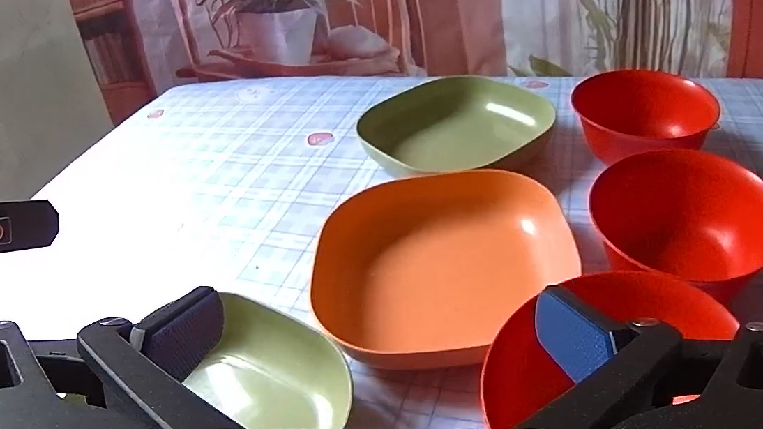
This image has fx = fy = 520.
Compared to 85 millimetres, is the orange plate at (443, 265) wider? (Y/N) Y
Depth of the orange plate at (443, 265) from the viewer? about 33 centimetres
